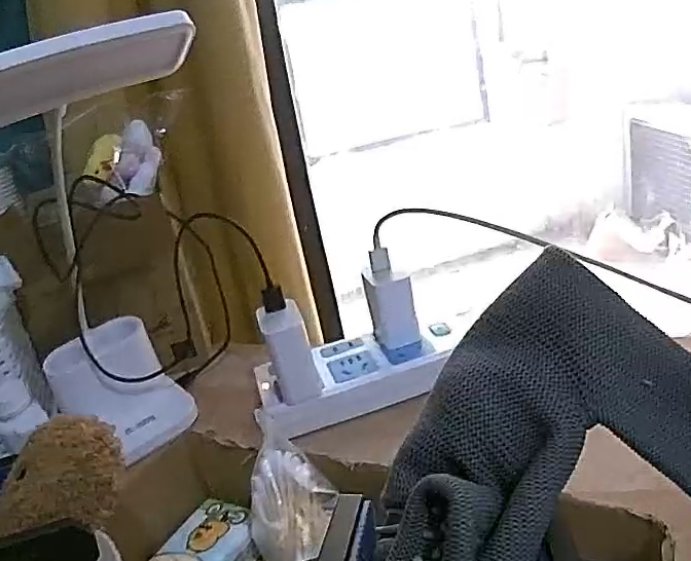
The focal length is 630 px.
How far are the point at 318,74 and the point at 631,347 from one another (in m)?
1.972

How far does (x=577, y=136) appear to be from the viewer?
1.790 m

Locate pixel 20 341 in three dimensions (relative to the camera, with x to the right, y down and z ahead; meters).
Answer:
(-0.280, 0.045, 0.489)

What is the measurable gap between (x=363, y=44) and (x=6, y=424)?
1.731m

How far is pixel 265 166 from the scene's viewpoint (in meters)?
0.602

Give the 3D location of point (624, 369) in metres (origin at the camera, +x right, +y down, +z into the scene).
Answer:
(0.050, 0.015, 0.104)

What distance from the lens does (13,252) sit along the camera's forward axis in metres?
0.482

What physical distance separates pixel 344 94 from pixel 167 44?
5.565 ft

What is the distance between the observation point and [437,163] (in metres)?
2.059

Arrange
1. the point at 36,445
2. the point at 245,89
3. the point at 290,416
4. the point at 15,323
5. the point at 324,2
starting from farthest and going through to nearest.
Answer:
the point at 324,2, the point at 245,89, the point at 15,323, the point at 290,416, the point at 36,445

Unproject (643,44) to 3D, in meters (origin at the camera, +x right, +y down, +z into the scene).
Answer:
(0.754, -0.644, 1.455)

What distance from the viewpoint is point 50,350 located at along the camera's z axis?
0.522 meters

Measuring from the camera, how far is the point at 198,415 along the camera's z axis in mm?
490

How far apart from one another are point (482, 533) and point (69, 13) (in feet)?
1.985

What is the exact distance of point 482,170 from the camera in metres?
2.017

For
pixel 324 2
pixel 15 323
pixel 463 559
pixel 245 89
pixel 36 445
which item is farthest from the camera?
pixel 324 2

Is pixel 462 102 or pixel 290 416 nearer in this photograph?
pixel 290 416

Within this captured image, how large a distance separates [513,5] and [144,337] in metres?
1.511

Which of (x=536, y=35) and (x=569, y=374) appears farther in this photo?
(x=536, y=35)

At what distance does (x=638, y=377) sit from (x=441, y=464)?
0.039 m

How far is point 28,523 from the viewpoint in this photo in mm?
164

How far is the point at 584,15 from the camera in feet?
4.929

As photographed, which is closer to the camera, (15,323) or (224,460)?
(224,460)
